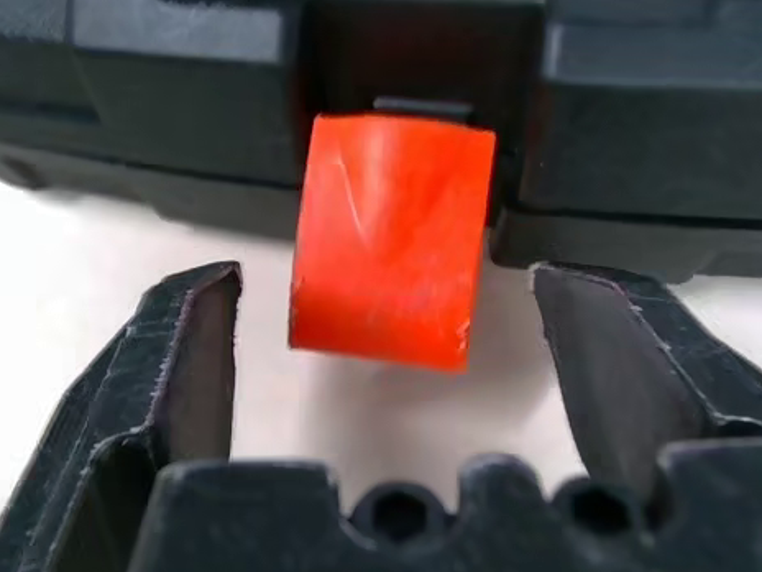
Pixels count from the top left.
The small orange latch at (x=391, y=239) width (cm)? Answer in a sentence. The real-world width of the small orange latch at (x=391, y=239) is close to 2.8 centimeters.
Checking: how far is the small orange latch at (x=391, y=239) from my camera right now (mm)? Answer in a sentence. The estimated depth of the small orange latch at (x=391, y=239) from the camera is 93 millimeters.
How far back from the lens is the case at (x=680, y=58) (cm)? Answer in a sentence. The z-distance from the camera to the case at (x=680, y=58) is 8.3 centimeters.
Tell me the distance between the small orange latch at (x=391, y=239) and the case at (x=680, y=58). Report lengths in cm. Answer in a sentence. The distance from the small orange latch at (x=391, y=239) to the case at (x=680, y=58) is 4.5 centimeters.
